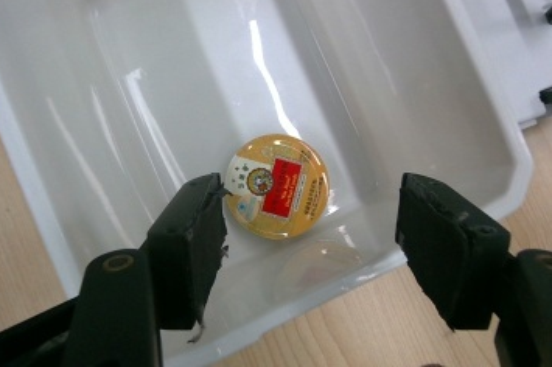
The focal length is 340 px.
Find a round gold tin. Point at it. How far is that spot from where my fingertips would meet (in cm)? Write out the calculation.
Where the fingertips would meet: at (310, 199), depth: about 11.2 cm
Round gold tin: at (277, 185), depth: about 22.6 cm
Ahead = object depth - fingertip depth = 22.6 - 11.2 = 11.4 cm
Right of the fingertips: about -1.3 cm
Down from the fingertips: about -0.3 cm
Distance = sqrt(ahead^2 + right^2 + down^2) = sqrt(11.4^2 + (-1.3)^2 + (-0.3)^2) = 11.5 cm
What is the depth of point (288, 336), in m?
0.24
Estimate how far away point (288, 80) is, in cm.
25.6
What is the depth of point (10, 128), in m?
0.12
